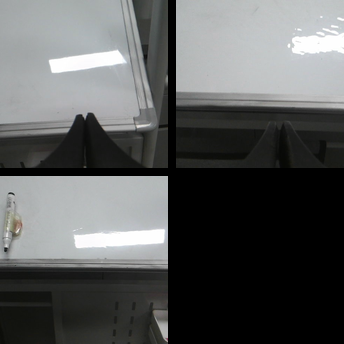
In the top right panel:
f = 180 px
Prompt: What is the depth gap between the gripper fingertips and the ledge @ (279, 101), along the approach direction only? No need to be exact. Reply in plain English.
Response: The approach-axis offset between the TCP and the ledge @ (279, 101) is 5 in.

